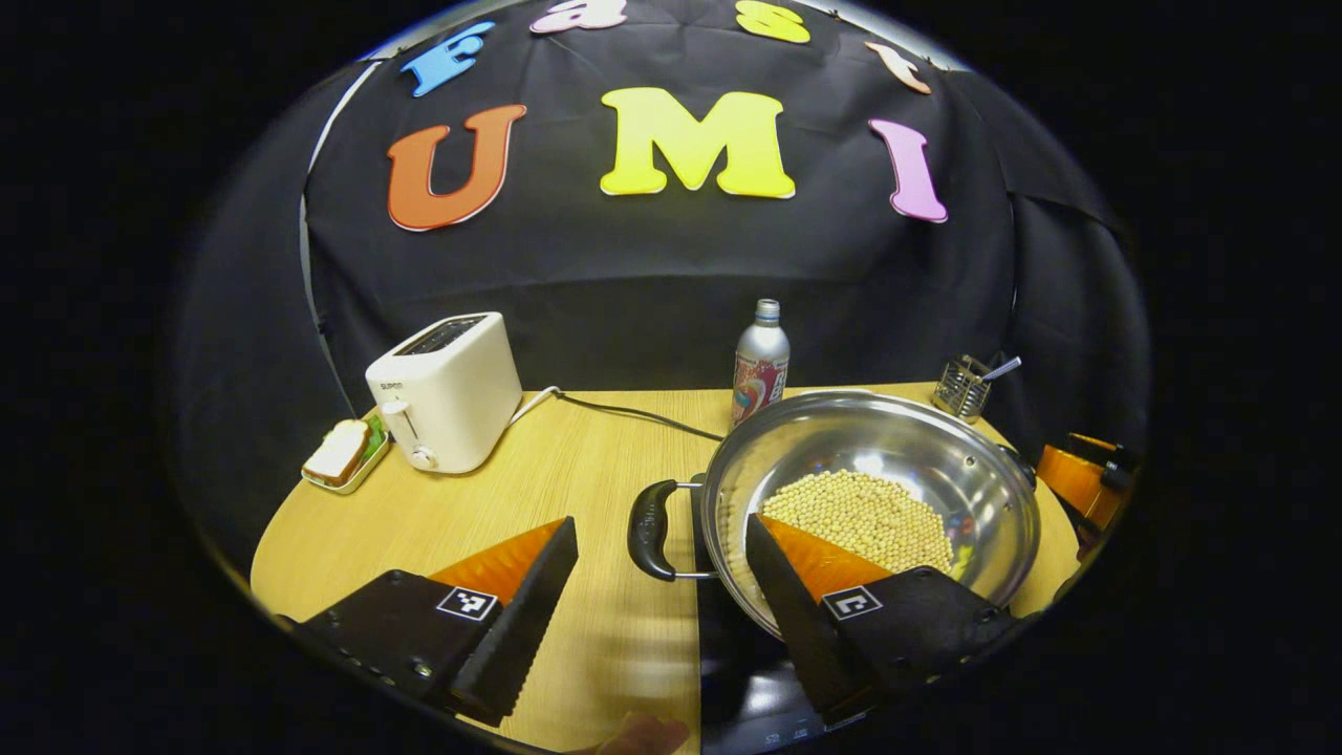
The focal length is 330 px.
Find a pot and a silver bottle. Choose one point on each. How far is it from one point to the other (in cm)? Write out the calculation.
Pot: pixel (855, 431), depth ≈ 25.9 cm
Silver bottle: pixel (761, 347), depth ≈ 33.3 cm
Difference across the image ≈ 11.2 cm
Depth difference = 33.3 − 25.9 = 7.4 cm
Total distance = √(difference across the image² + depth difference²) = √(11.2² + 7.4²) = 13.4 cm
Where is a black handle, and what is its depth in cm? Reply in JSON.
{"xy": [641, 533], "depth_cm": 14.6}
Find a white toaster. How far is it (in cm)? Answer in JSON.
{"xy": [445, 384], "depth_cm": 28.8}
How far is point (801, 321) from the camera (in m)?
0.578
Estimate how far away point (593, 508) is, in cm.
30.4
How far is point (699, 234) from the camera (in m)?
0.519
